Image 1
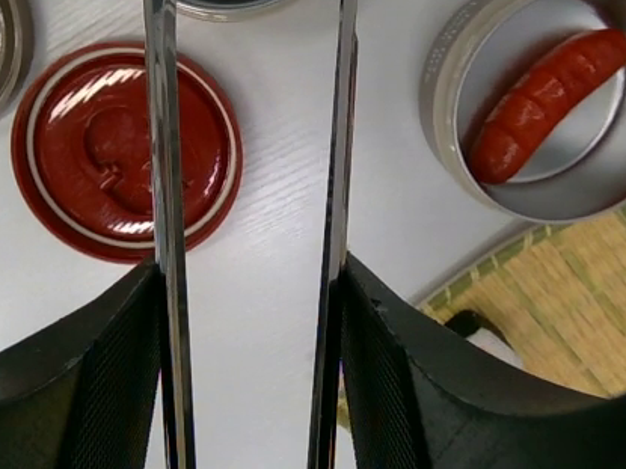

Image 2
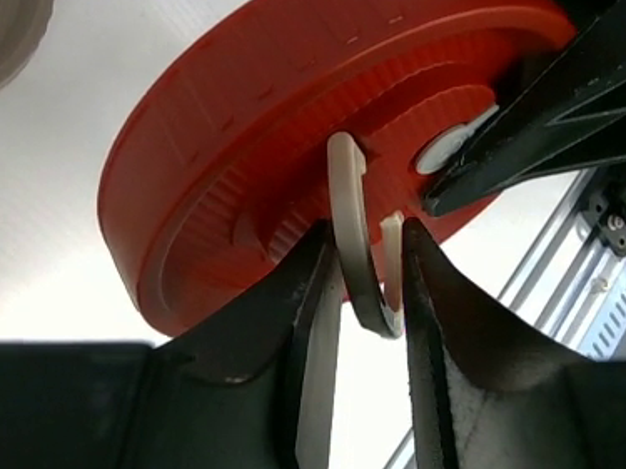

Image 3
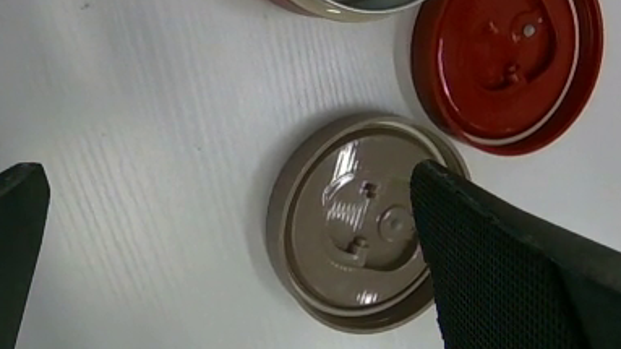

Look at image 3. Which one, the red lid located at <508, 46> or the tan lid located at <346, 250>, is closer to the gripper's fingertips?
tan lid
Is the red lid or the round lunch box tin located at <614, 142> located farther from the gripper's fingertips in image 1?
round lunch box tin
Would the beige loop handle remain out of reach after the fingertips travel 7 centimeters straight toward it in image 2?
no
